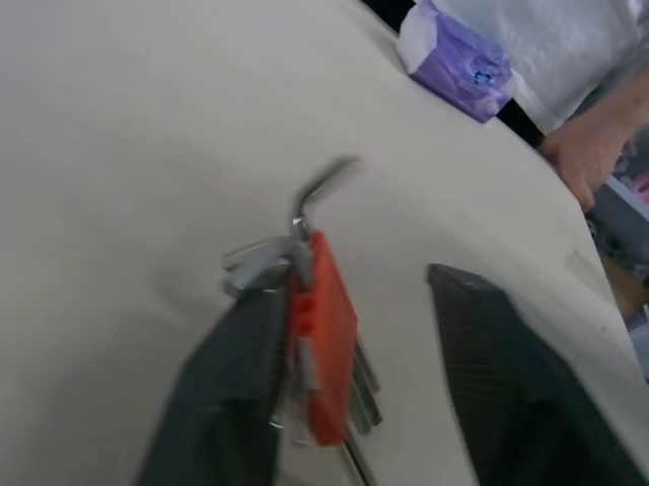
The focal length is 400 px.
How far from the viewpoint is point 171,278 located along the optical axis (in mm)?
112

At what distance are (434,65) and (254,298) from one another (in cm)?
37.0

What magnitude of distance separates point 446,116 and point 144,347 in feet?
1.186

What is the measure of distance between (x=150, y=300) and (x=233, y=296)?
0.033 m

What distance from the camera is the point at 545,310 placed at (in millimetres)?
231

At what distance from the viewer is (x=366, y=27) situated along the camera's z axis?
451mm

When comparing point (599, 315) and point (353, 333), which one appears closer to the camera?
point (353, 333)

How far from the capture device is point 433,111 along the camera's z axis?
14.61 inches

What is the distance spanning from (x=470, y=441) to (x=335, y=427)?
28 mm

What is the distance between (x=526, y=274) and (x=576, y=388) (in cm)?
20.4

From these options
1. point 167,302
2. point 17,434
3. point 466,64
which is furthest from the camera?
point 466,64

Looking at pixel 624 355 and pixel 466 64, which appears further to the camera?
pixel 466 64

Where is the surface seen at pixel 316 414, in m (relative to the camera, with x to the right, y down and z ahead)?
(-0.002, 0.036, 0.084)

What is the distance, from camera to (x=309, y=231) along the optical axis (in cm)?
11.4

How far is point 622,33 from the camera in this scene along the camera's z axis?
51.5 centimetres

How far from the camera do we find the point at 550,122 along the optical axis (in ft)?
1.893

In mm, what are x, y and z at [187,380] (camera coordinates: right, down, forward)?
(-23, 23, 68)

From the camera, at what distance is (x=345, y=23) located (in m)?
0.418

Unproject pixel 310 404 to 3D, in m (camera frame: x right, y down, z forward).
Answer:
(-0.003, 0.033, 0.083)

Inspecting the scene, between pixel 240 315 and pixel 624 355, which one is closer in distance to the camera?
pixel 240 315

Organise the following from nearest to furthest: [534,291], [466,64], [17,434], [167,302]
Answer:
[17,434], [167,302], [534,291], [466,64]

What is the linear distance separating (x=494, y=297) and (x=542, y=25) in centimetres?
58.2

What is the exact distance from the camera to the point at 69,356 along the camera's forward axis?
0.088 m
